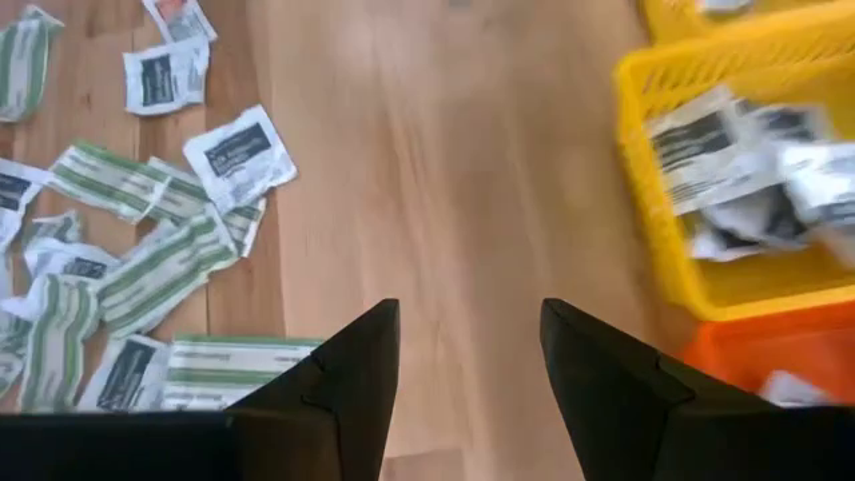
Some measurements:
Question: Reading the picture upward from its lower edge, which comes last, the green-and-white strip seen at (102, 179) or the white-and-green strip packet seen at (221, 366)? Answer in JSON.
Answer: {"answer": "the green-and-white strip"}

Question: With x growing to the right, is centre_x minus the white-and-green strip packet seen at (221, 366)'s x less than zero? Answer in JSON.
Answer: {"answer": "no"}

Question: If a pointer landed on the green-and-white strip when it was meant for the small white paper packet seen at (238, 158), which direction would correct it, left or right? Answer in JSON.
Answer: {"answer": "right"}

Question: Starting a slow upward pan at the bottom of the picture, which would a viewer see before the other: the green-and-white strip or the white-and-green strip packet seen at (221, 366)? Answer in JSON.
Answer: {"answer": "the white-and-green strip packet"}

Question: If a robot asked for the item further right, in the camera's view, chose wrongly, which did it take, the small white paper packet seen at (238, 158) or the green-and-white strip? Answer in JSON.
Answer: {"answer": "the green-and-white strip"}

